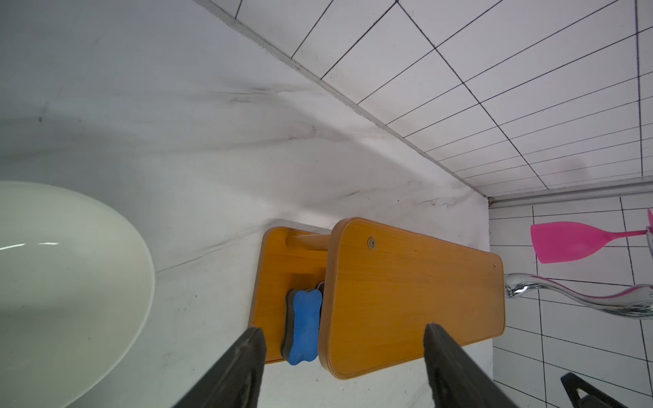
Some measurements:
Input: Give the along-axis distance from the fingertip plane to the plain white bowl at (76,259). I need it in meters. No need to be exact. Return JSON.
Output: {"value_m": 0.07}
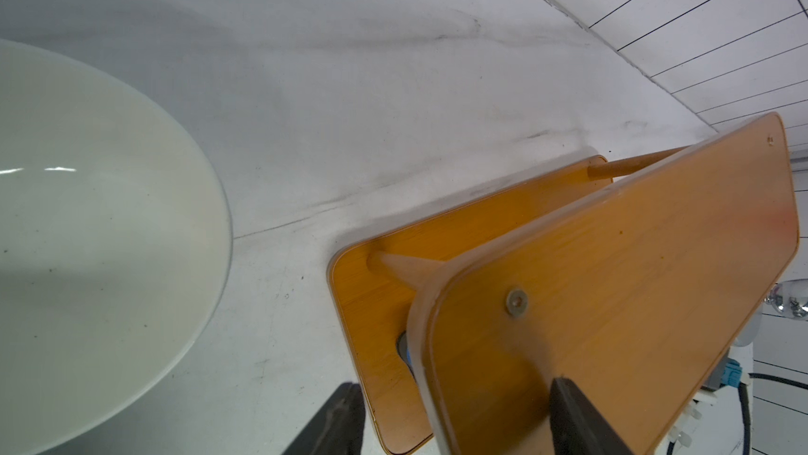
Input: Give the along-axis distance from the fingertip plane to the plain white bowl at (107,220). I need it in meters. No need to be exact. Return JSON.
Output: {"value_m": 0.07}
